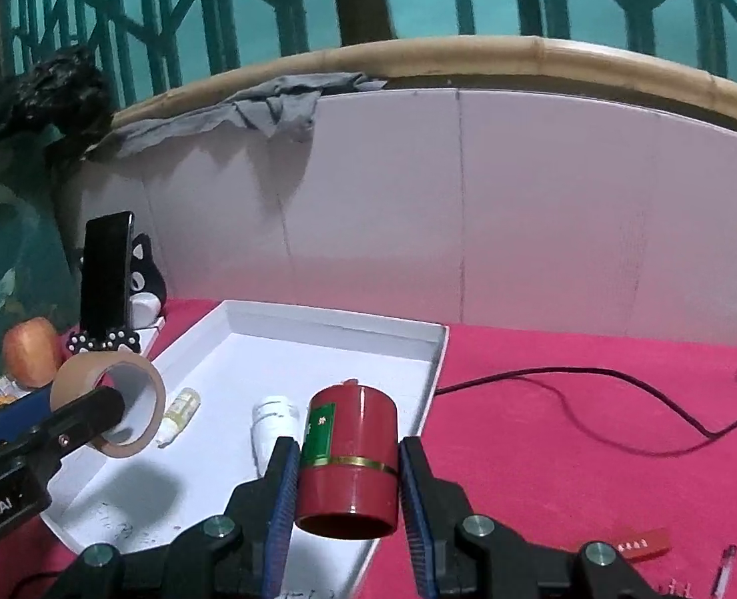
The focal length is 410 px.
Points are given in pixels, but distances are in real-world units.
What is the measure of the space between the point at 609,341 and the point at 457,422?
0.214 m

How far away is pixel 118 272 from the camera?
0.419m

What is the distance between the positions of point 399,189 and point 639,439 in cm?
32.1

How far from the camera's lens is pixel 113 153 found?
44.9 cm

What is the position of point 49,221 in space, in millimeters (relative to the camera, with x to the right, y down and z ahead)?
(-465, -129, 464)

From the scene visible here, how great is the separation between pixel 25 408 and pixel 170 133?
1.212 feet

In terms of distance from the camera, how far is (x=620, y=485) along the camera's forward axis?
241 millimetres

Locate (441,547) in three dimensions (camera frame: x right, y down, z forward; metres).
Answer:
(0.015, 0.049, 0.070)

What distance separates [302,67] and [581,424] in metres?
0.435

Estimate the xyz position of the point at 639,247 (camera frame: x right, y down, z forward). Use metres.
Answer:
(0.279, -0.060, 0.354)

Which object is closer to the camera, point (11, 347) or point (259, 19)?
point (11, 347)

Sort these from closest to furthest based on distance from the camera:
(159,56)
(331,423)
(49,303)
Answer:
(331,423) → (49,303) → (159,56)

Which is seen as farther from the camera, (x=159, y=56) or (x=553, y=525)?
(x=159, y=56)

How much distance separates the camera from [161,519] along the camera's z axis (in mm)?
238

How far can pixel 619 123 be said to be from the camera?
308 mm

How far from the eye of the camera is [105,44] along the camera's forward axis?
59.6cm

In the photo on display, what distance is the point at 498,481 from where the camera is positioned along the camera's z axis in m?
0.264

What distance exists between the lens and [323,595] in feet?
0.637

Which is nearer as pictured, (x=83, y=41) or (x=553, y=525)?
(x=553, y=525)

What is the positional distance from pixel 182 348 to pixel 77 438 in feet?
0.867

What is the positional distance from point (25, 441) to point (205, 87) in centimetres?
43.8

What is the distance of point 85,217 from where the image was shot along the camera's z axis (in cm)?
51.6

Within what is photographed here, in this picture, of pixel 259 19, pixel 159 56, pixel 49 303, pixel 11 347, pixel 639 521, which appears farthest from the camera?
pixel 159 56
